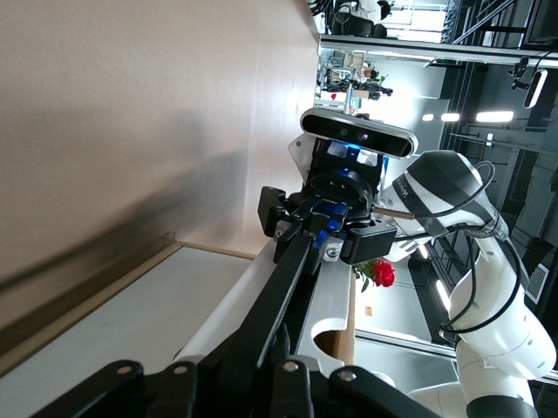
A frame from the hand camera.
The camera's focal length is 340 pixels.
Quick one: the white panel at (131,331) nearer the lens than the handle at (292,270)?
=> No.
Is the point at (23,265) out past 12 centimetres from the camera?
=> Yes.
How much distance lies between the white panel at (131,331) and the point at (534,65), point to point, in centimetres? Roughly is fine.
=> approx 147 centimetres
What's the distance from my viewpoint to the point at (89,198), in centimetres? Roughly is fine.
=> That's 25 centimetres.
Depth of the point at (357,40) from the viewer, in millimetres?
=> Roughly 1251 millimetres.
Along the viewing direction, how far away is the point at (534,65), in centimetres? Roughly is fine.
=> It's about 116 centimetres away.
